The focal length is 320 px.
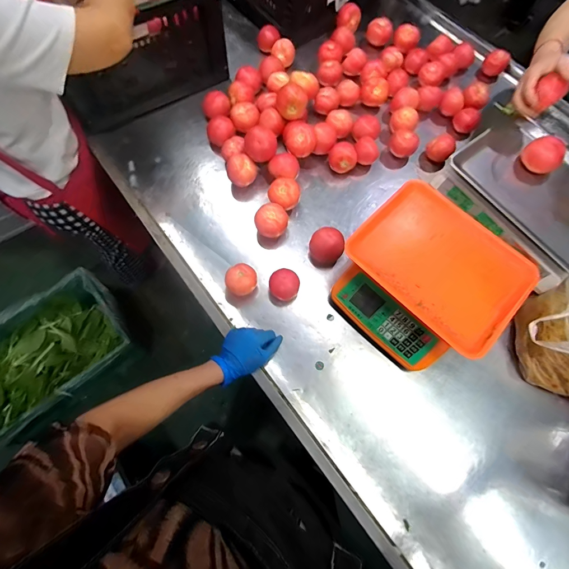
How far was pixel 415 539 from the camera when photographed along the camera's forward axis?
0.523m

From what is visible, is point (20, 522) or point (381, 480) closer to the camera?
point (20, 522)

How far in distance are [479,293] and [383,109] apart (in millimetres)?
569

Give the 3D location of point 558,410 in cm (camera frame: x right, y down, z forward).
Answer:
(51.4, 23.6, 59.9)

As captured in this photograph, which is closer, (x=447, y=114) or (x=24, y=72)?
(x=24, y=72)

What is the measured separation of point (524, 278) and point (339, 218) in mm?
371

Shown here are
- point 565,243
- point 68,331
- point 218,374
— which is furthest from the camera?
point 68,331

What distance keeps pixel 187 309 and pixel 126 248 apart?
1.371 ft

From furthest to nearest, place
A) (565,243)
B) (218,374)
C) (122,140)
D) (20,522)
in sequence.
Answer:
(122,140), (565,243), (218,374), (20,522)

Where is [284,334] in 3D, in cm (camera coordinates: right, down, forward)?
(-0.1, 10.1, 64.7)

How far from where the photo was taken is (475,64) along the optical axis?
2.933ft

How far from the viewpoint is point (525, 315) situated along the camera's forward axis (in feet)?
2.067

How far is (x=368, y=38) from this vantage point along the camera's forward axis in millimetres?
920

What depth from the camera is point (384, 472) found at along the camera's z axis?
1.829 feet

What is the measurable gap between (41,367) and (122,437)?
1.025 m

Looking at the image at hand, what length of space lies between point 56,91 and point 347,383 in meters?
0.809

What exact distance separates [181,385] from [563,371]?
25.91 inches

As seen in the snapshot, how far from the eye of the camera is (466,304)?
1.828 feet

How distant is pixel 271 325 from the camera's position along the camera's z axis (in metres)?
0.653

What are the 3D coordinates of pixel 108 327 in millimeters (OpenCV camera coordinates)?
(-717, 175, 1300)

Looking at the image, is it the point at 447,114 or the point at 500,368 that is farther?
the point at 447,114

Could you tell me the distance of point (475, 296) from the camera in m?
0.565

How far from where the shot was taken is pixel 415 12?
1.115 meters
